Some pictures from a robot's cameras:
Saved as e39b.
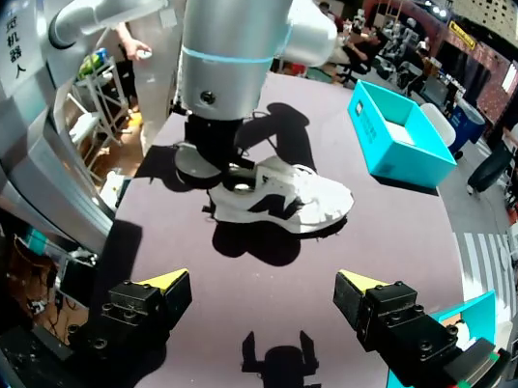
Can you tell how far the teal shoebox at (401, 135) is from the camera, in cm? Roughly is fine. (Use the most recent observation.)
67
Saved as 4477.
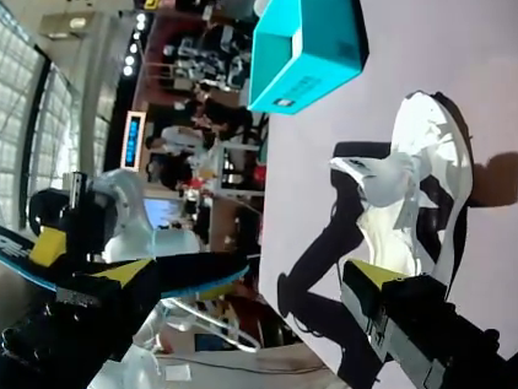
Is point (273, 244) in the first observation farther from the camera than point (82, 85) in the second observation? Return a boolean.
False
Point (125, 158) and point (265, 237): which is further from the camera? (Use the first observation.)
point (125, 158)
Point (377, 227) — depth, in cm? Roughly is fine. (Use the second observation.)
30
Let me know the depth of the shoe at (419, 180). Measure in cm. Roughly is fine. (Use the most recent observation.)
24
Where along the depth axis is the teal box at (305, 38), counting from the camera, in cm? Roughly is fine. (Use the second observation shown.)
41
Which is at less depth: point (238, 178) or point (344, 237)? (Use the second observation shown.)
point (344, 237)
